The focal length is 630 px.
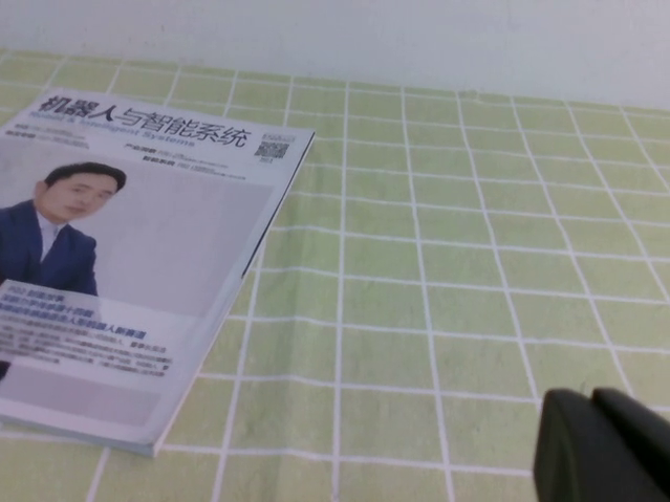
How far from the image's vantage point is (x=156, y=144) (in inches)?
17.97

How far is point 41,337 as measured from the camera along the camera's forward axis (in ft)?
1.003

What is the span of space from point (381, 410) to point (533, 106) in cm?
36.5

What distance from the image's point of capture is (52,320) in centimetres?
31.6

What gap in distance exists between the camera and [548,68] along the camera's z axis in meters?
0.555

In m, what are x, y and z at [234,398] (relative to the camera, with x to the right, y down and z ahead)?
(-0.046, 0.068, 0.289)

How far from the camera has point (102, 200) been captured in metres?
0.397

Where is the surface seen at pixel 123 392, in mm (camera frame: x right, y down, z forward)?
(-96, 64, 285)

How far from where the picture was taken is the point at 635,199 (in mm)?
454

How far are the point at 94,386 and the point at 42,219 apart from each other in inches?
5.41

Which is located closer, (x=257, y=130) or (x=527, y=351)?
(x=527, y=351)

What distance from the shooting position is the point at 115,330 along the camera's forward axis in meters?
0.314

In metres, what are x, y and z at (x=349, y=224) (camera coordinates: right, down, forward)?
(0.009, -0.017, 0.404)

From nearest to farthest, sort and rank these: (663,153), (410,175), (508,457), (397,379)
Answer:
(508,457) < (397,379) < (410,175) < (663,153)

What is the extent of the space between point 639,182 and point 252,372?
1.092 feet

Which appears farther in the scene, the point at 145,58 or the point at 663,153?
the point at 145,58

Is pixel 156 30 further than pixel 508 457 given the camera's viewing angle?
Yes

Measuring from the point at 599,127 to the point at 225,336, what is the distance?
383 millimetres

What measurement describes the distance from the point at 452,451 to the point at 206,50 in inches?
16.43

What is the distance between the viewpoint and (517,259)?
0.390 m

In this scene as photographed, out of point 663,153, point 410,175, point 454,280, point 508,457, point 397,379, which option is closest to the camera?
point 508,457

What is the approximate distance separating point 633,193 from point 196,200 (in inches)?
12.16

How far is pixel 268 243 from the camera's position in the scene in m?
0.380
